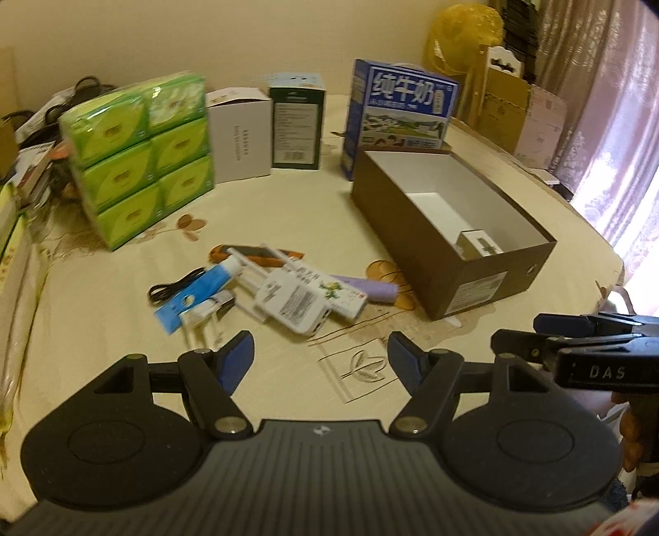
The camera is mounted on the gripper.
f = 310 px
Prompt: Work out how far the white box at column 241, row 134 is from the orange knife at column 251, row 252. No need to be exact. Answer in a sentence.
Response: The orange knife at column 251, row 252 lies at a distance from the white box at column 241, row 134 of about 0.29m.

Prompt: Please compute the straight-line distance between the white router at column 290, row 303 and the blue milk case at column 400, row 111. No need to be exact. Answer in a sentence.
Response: The blue milk case at column 400, row 111 lies at a distance from the white router at column 290, row 303 of about 0.48m.

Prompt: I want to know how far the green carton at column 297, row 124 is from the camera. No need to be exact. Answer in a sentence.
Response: The range from the camera to the green carton at column 297, row 124 is 0.64m.

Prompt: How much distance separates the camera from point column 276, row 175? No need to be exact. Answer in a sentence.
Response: The range from the camera to point column 276, row 175 is 0.69m.

